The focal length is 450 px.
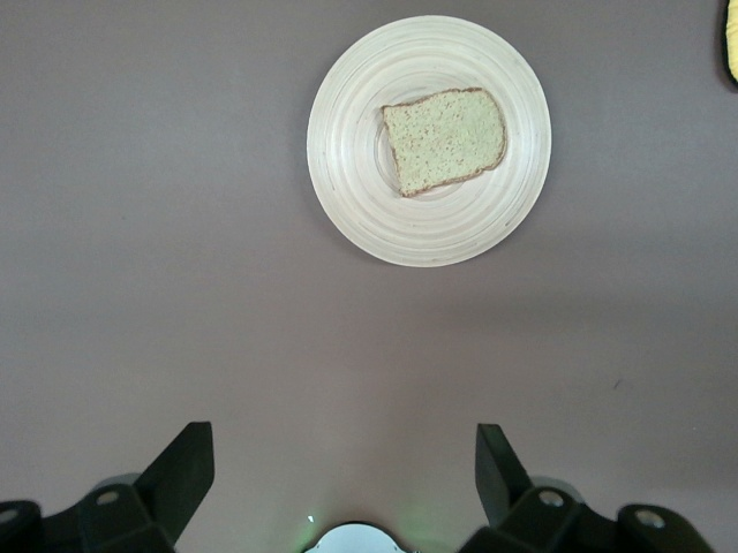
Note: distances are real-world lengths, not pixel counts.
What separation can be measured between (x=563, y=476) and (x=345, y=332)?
40.8 centimetres

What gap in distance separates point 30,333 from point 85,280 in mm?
129

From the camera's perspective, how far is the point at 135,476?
0.719 meters

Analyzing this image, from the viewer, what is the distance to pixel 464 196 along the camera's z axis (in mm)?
585

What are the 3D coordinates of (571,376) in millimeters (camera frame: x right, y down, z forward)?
(292, 139, 654)

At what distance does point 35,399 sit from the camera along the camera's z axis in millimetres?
696

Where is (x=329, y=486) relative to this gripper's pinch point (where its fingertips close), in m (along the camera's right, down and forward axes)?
(-0.059, 0.265, 0.545)

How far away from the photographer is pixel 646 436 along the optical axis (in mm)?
669

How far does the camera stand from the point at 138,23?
57.3 cm

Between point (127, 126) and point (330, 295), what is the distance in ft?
1.179

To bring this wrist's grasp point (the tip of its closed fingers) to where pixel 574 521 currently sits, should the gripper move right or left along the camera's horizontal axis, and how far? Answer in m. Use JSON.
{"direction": "right", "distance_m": 0.056}

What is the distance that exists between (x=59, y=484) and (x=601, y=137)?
979 millimetres

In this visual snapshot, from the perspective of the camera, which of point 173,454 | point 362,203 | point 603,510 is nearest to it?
point 173,454

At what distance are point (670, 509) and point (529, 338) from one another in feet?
1.207

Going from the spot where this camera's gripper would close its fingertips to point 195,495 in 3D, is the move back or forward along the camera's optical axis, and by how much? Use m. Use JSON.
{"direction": "back", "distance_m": 0.026}

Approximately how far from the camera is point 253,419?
27.12 inches

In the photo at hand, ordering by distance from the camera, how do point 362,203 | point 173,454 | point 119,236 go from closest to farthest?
point 173,454
point 362,203
point 119,236

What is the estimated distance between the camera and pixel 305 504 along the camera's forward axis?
0.718m

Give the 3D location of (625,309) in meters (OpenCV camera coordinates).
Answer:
(0.358, 0.039, 0.629)

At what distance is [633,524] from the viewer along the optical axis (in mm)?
96

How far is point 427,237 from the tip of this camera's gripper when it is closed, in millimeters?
453

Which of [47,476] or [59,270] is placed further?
[47,476]

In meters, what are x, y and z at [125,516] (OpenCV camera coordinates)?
(-0.055, 0.053, 0.099)

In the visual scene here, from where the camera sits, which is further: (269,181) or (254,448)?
(254,448)

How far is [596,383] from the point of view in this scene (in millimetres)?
654

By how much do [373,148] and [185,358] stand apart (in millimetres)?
416

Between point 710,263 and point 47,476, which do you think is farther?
point 47,476
